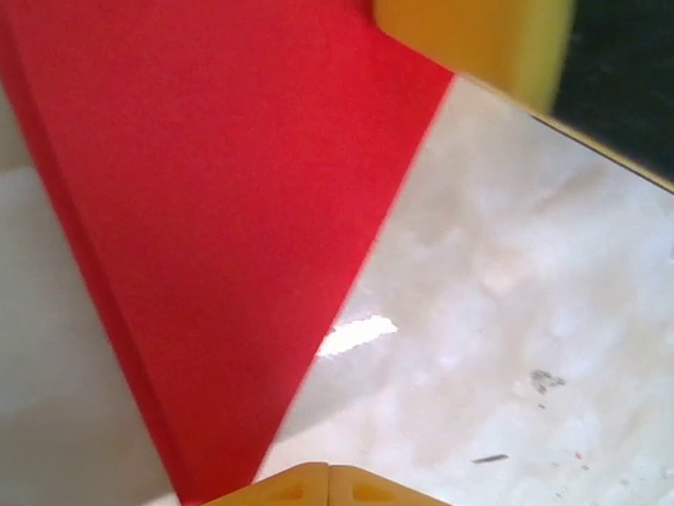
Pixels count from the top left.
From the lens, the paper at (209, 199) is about 0.086 m away.
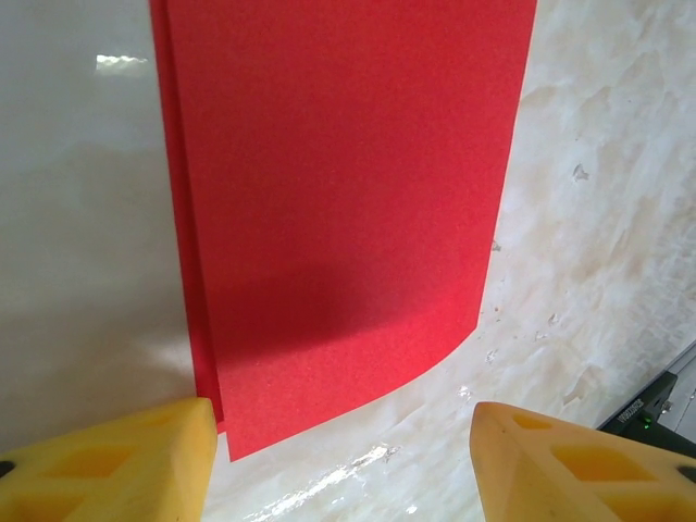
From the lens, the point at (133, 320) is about 0.080 m away.
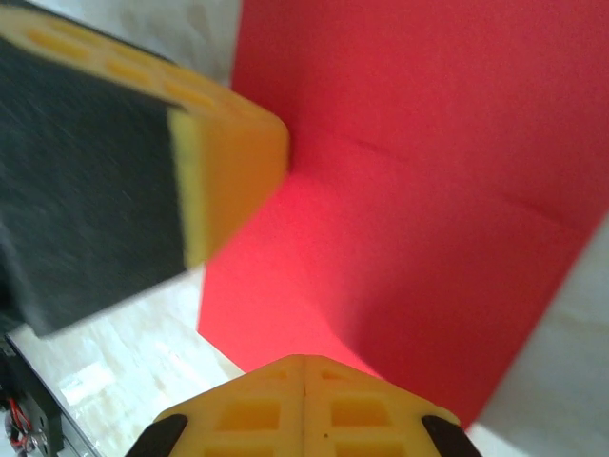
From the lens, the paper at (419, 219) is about 0.086 m away.
